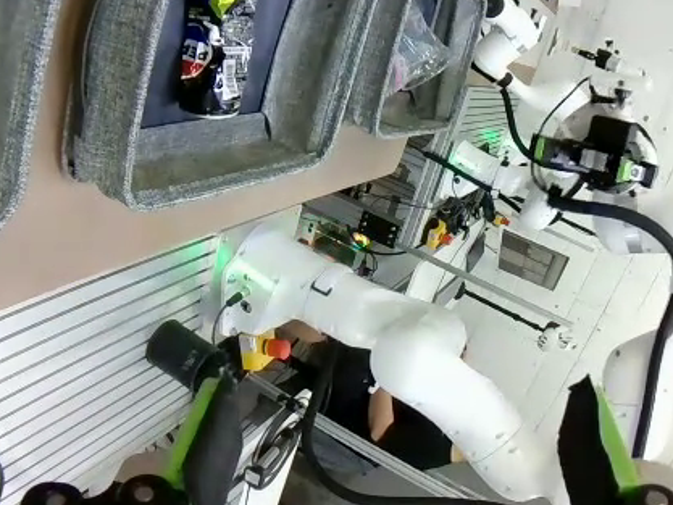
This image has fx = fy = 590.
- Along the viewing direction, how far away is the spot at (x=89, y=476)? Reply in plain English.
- I'd estimate 0.859 m.
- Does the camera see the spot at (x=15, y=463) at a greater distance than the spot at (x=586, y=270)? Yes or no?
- no
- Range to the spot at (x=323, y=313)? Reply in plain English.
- 0.919 m.
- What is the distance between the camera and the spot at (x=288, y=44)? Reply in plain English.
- The camera is 0.570 m from the spot at (x=288, y=44).
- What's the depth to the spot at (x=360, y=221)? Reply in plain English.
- Around 2.101 m.
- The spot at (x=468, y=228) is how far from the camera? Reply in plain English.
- That's 2.438 m.
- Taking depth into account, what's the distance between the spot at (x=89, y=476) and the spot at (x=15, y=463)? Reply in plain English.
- About 0.200 m.
